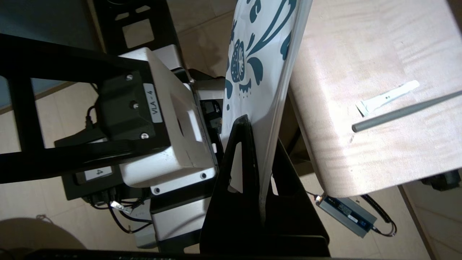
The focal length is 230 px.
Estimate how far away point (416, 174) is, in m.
0.28
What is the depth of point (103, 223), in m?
1.13
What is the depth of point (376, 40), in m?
0.30
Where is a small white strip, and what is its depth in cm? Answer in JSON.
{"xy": [388, 96], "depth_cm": 28.2}
